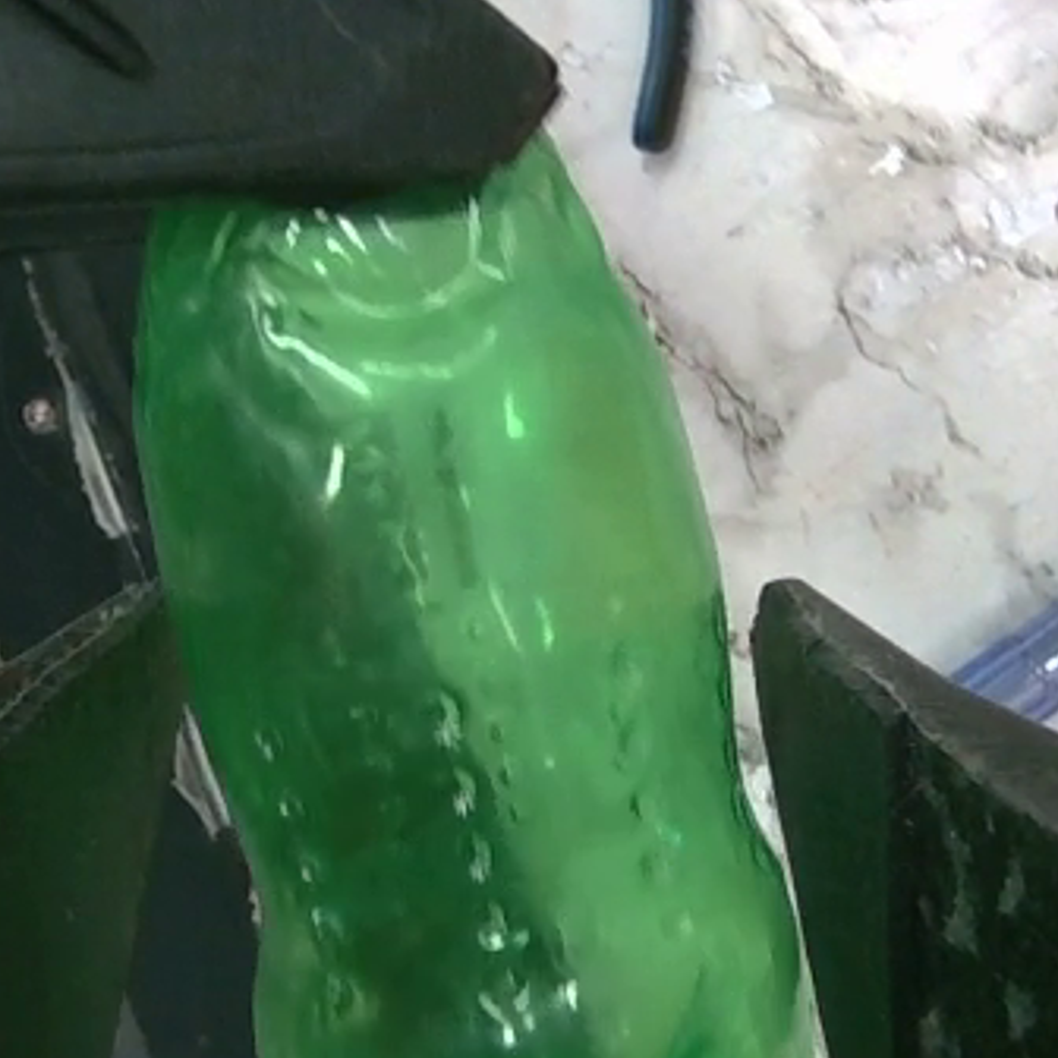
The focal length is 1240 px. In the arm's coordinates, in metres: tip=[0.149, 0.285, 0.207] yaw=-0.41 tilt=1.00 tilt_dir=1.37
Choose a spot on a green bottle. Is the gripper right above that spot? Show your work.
Green bottle: pixel (436, 546)
Spot straight below the gripper: (465, 608)
Error right in the image: about 0.012 m (measured in the arm's xy plane; from this camera angle, the point appears left of the landing spot)
Error up in the image: about 0.006 m
Image right, in the arm's axes = (cos(yaw), sin(yaw)) = (cos(-0.41), sin(-0.41)) = (0.917, -0.399)
Image up, in the arm's axes = (-sin(yaw), cos(yaw)) = (0.399, 0.917)
Move = error right * image right + error up * image up = 0.012 * (0.917, -0.399) + 0.006 * (0.399, 0.917) = (0.013, 0.001) m
New position = tip + move = (0.149, 0.285) + (0.013, 0.001) = (0.162, 0.286) m
Length of the move = sqrt(0.013^2 + 0.001^2) = 0.013 m
Lined up (within 0.02 m)? 0.013 < 0.02, so yes
